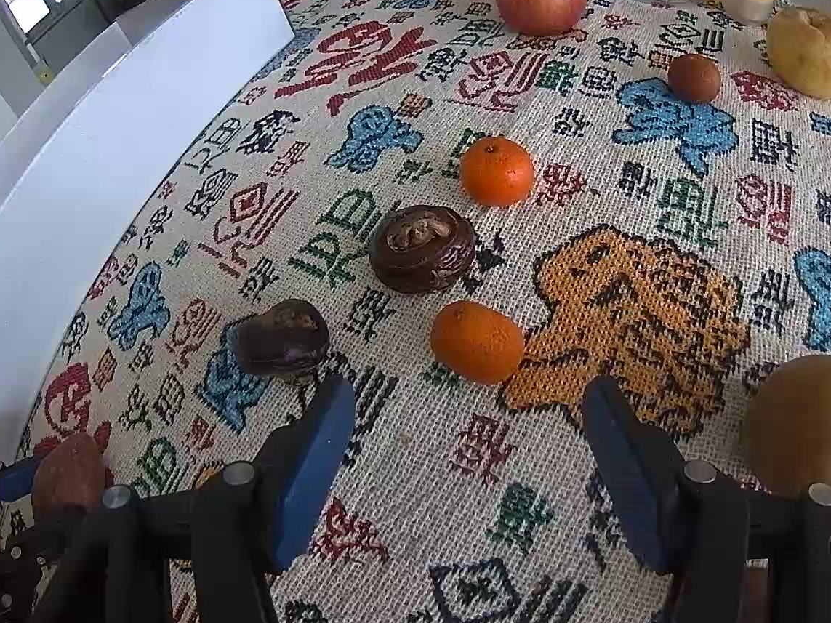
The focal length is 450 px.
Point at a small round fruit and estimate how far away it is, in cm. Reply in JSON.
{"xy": [477, 341], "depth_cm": 14.3}
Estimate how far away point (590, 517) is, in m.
0.125
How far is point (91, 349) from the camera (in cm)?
20.6
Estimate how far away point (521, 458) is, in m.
0.141
